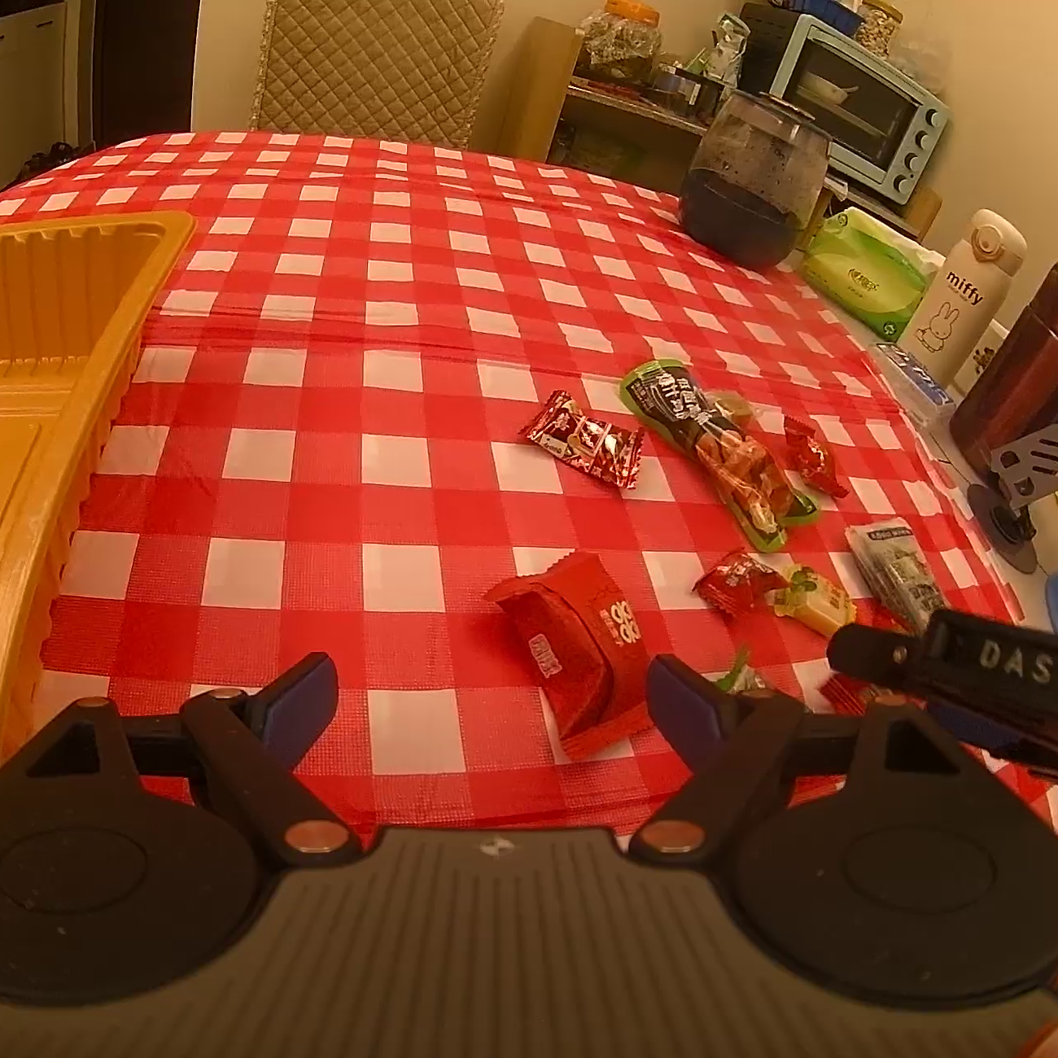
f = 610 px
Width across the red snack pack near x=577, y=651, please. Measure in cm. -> Around 3.6 centimeters, I'd say.
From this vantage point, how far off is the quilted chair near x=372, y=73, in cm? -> I'd say 88.1 centimeters.
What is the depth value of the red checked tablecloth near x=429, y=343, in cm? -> Around 29.7 centimeters.
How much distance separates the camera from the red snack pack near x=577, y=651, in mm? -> About 181 millimeters.
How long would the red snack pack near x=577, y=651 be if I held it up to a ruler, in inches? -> Maybe 2.4 inches.
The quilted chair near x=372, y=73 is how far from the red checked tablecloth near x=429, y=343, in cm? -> My estimate is 94.7 centimeters.
